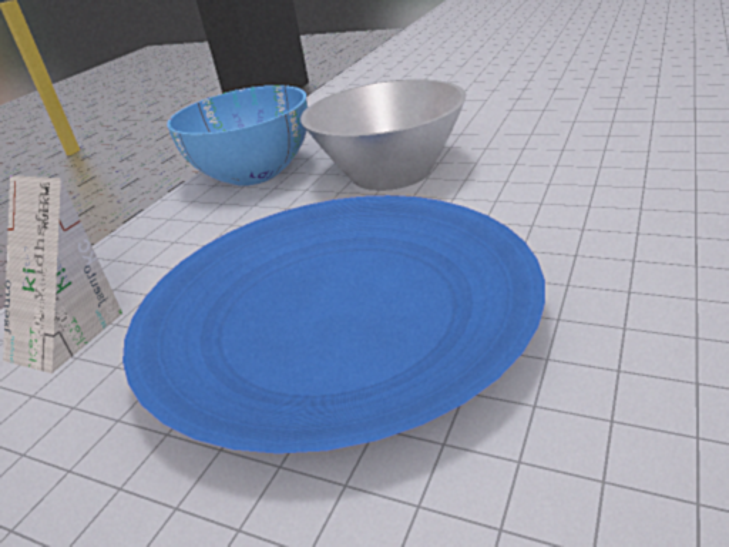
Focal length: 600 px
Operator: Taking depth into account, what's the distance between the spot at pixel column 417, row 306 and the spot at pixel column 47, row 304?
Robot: 20.1cm.
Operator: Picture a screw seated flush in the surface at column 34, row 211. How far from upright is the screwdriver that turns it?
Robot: 59°.
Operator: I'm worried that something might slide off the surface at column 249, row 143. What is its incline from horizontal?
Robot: 83°.
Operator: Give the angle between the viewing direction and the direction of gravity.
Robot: 58°.
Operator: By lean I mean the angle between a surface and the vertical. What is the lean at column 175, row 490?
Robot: 90°.
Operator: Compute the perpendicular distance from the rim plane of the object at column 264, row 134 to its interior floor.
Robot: 5.3cm.
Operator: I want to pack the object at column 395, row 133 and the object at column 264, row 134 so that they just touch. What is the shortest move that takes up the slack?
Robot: 0.4cm.
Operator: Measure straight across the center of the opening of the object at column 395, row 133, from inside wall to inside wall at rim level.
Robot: 11.8cm.
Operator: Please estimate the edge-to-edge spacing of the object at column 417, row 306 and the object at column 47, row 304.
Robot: 2.9cm.
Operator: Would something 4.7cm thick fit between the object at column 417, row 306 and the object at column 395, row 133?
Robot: No.
